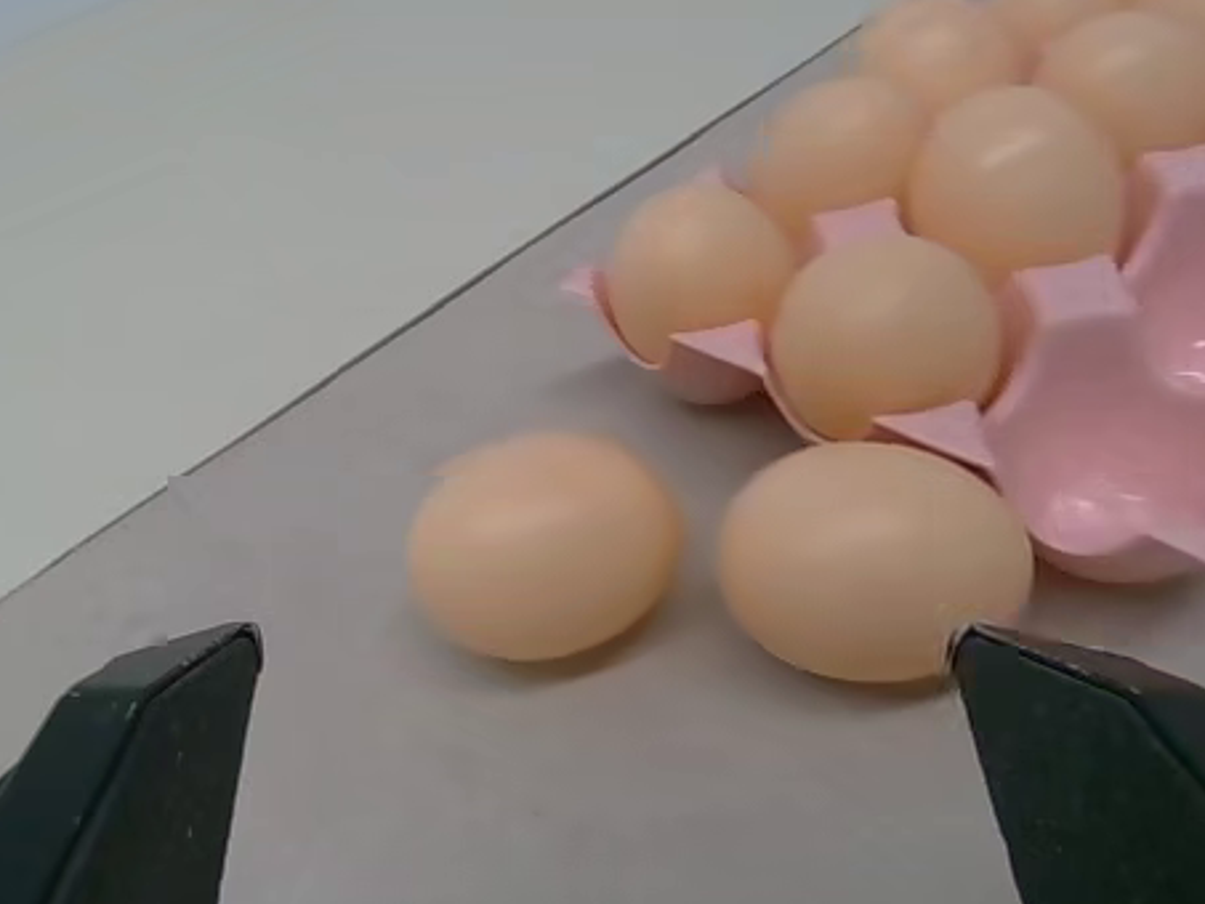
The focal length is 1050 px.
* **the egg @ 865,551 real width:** 2 inches
